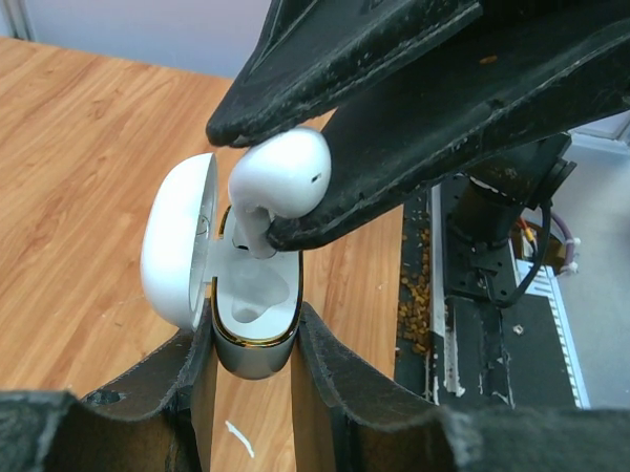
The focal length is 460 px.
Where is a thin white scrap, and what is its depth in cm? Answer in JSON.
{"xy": [232, 429], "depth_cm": 34.2}
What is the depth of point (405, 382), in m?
0.40
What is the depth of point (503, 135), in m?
0.09
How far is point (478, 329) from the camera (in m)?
0.42
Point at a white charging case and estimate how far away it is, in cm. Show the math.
Location: (192, 257)
Edges: (154, 199), (290, 349)
Apparent size = sqrt((290 - 154)^2 + (349 - 199)^2) = 202 px
Physical size: about 4.9 cm
Distance = focal length * physical size / apparent size = 460 * 4.9 / 202 = 11.2 cm
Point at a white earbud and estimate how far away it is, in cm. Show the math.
Location: (279, 178)
Edges: (242, 157), (306, 213)
Apparent size = sqrt((306 - 242)^2 + (213 - 157)^2) = 85 px
Physical size: about 1.4 cm
Distance = focal length * physical size / apparent size = 460 * 1.4 / 85 = 7.6 cm
